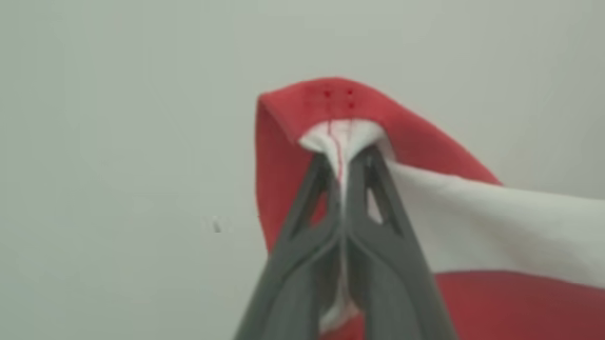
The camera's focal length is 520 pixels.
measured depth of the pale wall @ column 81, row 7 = 35.0 cm
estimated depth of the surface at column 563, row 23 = 66.7 cm
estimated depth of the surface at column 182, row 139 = 39.1 cm
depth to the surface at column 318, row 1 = 41.1 cm
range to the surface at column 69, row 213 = 37.8 cm
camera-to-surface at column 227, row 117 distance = 39.8 cm
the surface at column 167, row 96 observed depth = 38.1 cm
